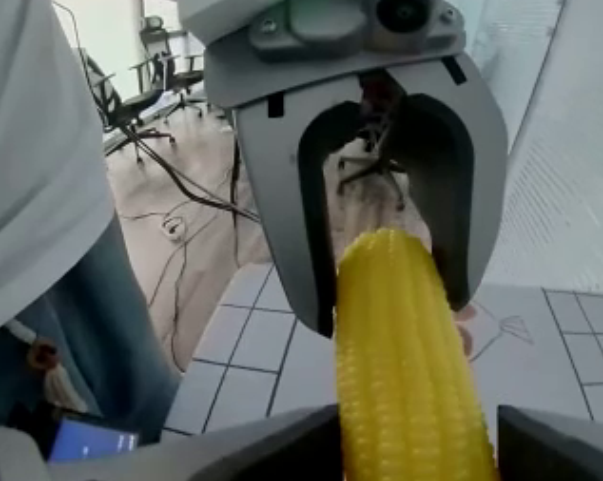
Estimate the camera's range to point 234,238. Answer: 149.4 centimeters
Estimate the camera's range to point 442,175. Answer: 12.2 centimeters
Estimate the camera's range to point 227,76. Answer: 10.9 centimeters
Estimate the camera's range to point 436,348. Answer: 8.0 centimeters
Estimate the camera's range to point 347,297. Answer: 10.9 centimeters
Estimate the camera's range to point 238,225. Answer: 156.8 centimeters
